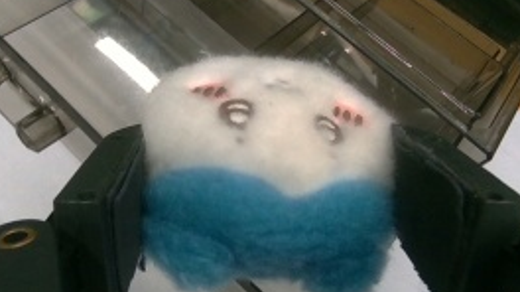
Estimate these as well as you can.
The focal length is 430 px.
the plush toy width across: 0.05 metres
camera-to-plush toy distance: 0.07 metres
